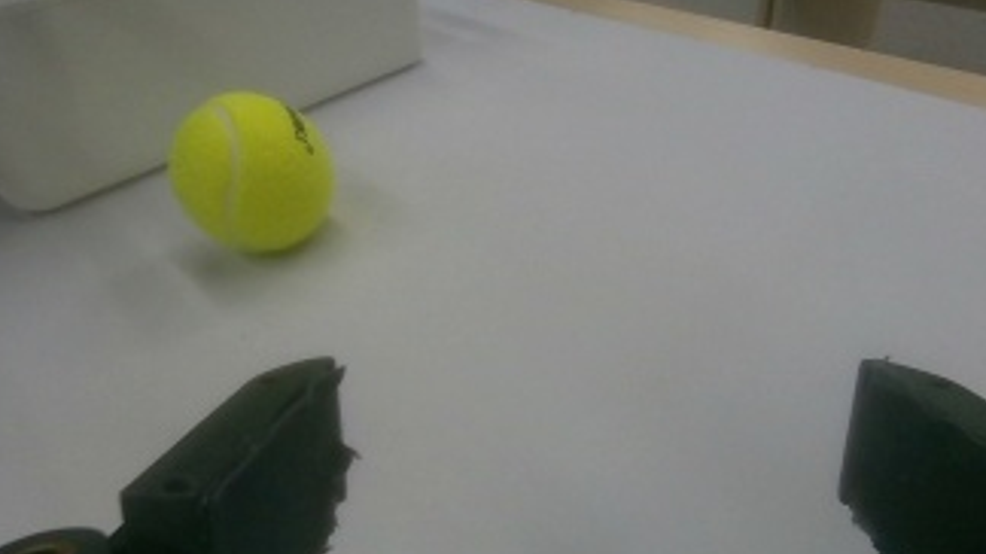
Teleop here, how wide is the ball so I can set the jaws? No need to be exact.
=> roughly 6 cm
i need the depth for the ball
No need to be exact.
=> roughly 26 cm
